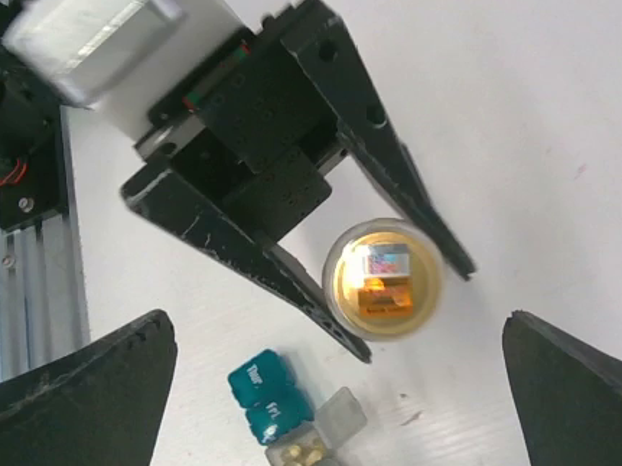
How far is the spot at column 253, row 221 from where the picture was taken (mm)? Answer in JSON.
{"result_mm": 259}
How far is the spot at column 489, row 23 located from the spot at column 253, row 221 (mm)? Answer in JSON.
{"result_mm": 331}
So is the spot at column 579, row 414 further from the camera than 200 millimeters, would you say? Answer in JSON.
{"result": false}
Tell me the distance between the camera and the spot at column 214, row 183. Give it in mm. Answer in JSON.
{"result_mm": 242}
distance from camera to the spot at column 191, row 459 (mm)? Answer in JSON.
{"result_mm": 406}
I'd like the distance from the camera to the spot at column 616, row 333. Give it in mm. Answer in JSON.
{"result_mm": 351}
